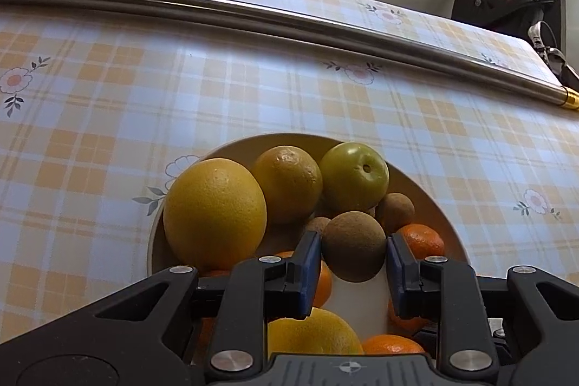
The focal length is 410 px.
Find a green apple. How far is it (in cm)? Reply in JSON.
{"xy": [353, 171], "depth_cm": 24.9}
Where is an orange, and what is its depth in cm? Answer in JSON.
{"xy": [420, 237], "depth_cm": 24.5}
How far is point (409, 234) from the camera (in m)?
0.248
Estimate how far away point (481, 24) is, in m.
1.319
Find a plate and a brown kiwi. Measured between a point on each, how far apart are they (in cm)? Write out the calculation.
Plate: at (363, 303), depth ≈ 23.2 cm
Brown kiwi: at (353, 237), depth ≈ 13.7 cm
Difference in the image plane ≈ 6.4 cm
Depth difference = 23.2 − 13.7 = 9.5 cm
Distance = √(difference in the image plane² + depth difference²) = √(6.4² + 9.5²) = 11.5 cm
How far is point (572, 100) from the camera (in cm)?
53.7
